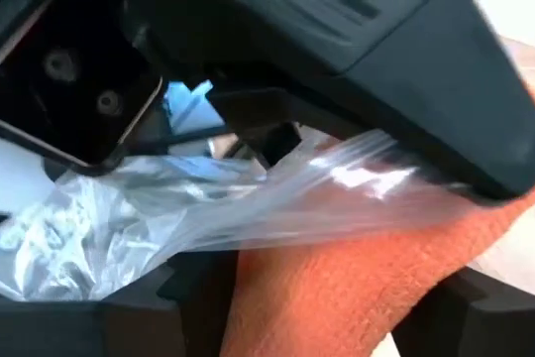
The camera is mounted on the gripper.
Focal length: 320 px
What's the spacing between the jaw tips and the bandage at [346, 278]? 1.4 inches
